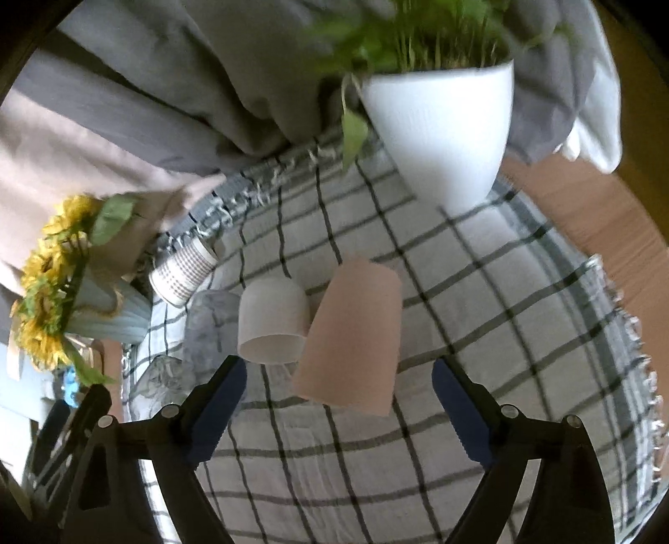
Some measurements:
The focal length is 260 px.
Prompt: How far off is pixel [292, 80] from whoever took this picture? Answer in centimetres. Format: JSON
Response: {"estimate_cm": 22}

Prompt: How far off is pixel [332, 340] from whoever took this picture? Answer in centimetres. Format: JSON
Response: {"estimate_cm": 16}

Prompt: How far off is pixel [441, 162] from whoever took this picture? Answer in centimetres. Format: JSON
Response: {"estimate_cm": 19}

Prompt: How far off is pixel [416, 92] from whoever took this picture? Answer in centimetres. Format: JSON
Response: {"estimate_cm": 13}

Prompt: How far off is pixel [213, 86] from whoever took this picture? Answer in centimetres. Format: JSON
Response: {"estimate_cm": 22}

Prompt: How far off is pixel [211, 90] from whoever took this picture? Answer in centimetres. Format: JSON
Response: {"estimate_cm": 22}

